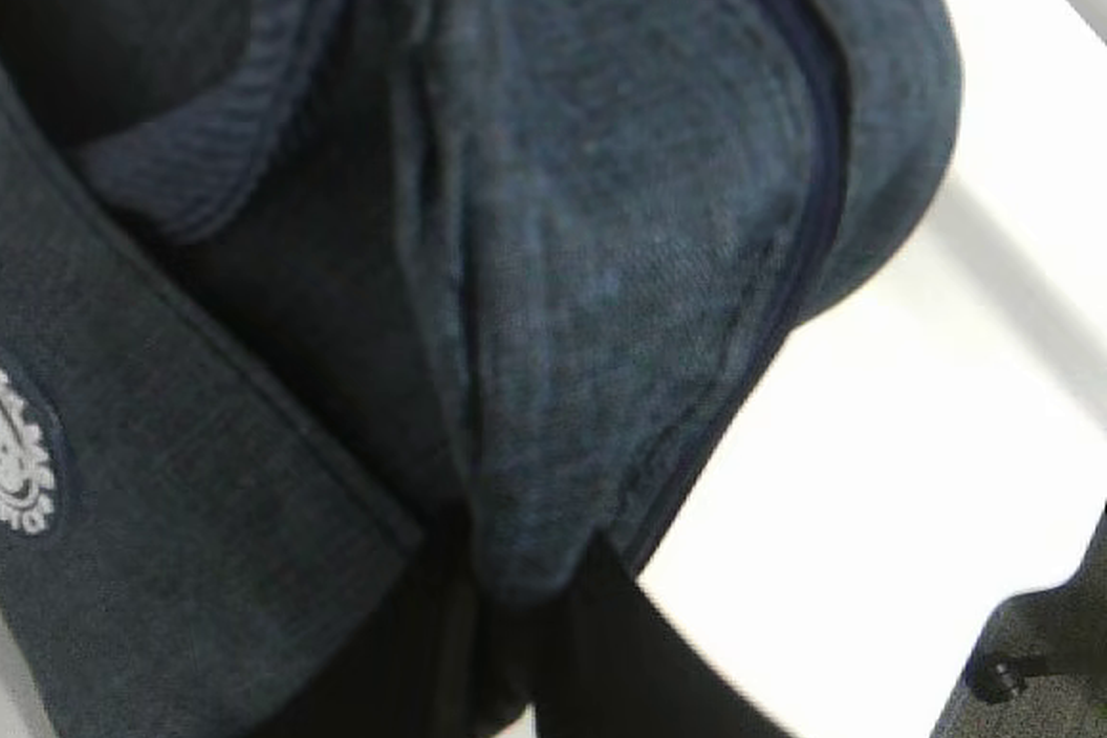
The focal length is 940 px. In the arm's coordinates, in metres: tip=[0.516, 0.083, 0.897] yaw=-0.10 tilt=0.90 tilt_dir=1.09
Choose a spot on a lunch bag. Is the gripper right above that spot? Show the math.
Lunch bag: at (649, 165)
Going straight down, the gripper lands at: (271, 663)
Gap right in the image ≈ -0.006 m, ignoring height (the point only appears right of the landing spot because of the viewpoint)
Gap up in the image ≈ 0.036 m
Image right, in the arm's axes = (cos(yaw), sin(yaw)) = (cos(-0.10), sin(-0.10)) = (0.995, -0.100)
Image up, in the arm's axes = (-sin(yaw), cos(yaw)) = (0.100, 0.995)
Move = gap right · image right + gap up · image up = -0.006 · (0.995, -0.100) + 0.036 · (0.100, 0.995) = (-0.002, 0.036) m
Target = tip + move = (0.516, 0.083) + (-0.002, 0.036) = (0.514, 0.119) m
Distance to move = √((-0.002)² + 0.036²) = 0.036 m
Lined up (within 0.02 m)? 0.036 ≥ 0.02, so no
